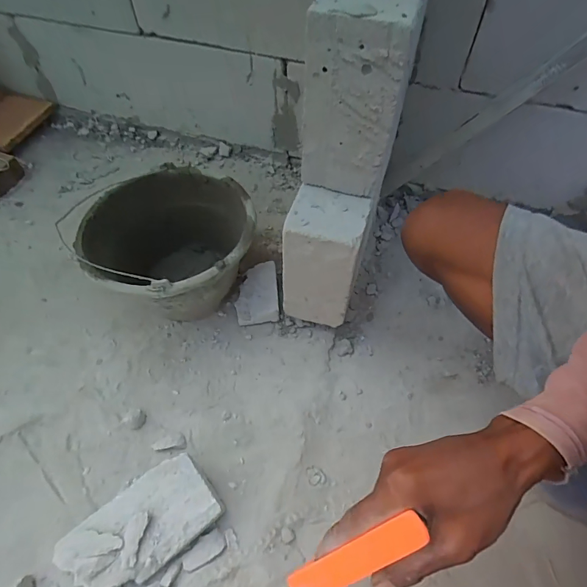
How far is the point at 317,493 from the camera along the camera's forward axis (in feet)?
1.76

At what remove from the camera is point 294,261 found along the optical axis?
54.6 centimetres

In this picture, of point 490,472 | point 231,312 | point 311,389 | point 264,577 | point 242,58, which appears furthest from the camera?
point 242,58

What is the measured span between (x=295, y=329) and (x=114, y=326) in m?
0.30

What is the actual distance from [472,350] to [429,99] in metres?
0.41

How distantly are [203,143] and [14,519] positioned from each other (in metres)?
0.75

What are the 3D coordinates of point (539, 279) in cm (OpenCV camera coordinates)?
(23.6, -1.3, 38.3)

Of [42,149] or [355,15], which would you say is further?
[42,149]

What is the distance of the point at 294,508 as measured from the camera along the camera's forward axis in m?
0.52

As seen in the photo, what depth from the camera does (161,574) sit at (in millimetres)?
468

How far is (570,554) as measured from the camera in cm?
48.2

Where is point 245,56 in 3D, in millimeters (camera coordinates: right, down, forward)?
(-90, -445, 762)

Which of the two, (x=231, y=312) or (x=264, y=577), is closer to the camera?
(x=264, y=577)

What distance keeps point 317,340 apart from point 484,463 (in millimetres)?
394

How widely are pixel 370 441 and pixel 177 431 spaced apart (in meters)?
0.28

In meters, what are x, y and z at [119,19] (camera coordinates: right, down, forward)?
(-0.323, -0.508, 0.757)

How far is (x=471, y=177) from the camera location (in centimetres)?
73.3

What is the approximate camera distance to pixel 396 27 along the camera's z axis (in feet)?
1.19

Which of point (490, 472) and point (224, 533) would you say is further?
point (224, 533)

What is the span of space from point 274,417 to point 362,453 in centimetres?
13.5

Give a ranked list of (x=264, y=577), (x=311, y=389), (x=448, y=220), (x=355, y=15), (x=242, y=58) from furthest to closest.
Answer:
(x=242, y=58)
(x=311, y=389)
(x=264, y=577)
(x=448, y=220)
(x=355, y=15)

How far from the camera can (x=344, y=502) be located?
0.53 metres

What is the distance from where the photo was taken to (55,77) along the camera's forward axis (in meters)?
0.90
